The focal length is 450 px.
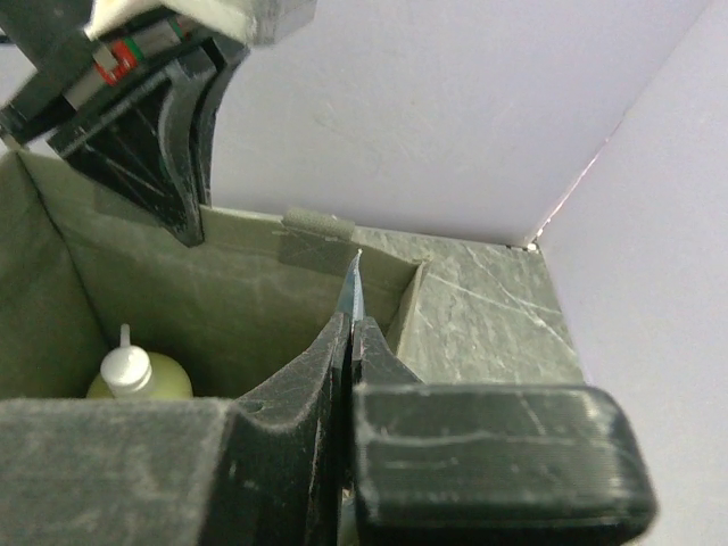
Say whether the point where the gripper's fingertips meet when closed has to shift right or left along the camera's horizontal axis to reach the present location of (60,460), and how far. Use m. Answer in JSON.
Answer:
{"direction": "left", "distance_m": 0.018}

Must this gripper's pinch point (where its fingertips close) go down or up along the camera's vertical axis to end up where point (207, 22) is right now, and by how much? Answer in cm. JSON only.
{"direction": "up", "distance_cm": 9.4}

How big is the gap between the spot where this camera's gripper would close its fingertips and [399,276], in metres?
0.12

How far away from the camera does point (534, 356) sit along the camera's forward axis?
0.60 m

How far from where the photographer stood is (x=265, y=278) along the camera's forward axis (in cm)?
28.7

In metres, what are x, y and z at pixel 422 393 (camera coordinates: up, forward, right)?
(-0.010, 0.035, 0.004)

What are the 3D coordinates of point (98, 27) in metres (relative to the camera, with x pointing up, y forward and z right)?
(0.083, 0.152, -0.094)

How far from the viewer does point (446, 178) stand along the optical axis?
2.116 feet

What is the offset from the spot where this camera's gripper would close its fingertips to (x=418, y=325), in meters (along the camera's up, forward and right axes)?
(-0.057, 0.441, 0.063)

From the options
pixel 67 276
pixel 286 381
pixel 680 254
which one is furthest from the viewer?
pixel 680 254

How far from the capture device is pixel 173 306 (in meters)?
0.32

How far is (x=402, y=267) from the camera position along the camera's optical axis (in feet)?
0.85

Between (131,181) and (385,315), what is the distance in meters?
0.16

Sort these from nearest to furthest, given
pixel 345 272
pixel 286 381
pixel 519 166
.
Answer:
pixel 286 381
pixel 345 272
pixel 519 166

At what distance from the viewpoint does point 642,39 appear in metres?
0.50

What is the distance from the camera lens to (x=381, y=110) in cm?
55.5

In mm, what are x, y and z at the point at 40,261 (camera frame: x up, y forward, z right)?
(6, 280, -211)

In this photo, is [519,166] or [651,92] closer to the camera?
[651,92]

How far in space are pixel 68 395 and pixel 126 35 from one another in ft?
0.99

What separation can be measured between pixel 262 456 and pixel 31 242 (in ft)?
1.01

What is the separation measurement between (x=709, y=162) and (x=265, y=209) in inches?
21.84

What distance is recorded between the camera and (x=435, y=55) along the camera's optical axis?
1.657 feet

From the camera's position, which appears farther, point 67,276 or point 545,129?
point 545,129

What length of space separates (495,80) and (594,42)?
0.372ft

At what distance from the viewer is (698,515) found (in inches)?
17.06

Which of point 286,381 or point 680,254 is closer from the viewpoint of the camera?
point 286,381

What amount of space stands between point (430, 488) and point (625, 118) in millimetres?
674
